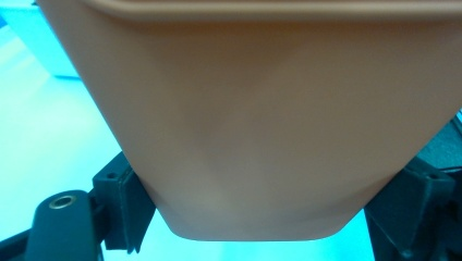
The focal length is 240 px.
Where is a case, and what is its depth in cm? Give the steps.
Location: (245, 125)
Edge pixels: (106, 120), (449, 120)
Size in pixels = 449 − 106 = 343 px
Actual size ≈ 7.0 cm
Distance from the camera = focal length × actual size / size in pixels = 240 × 7.0 / 343 = 4.9 cm
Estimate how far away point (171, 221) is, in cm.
9.0
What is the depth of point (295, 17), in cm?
3.3
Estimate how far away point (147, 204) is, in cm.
7.9
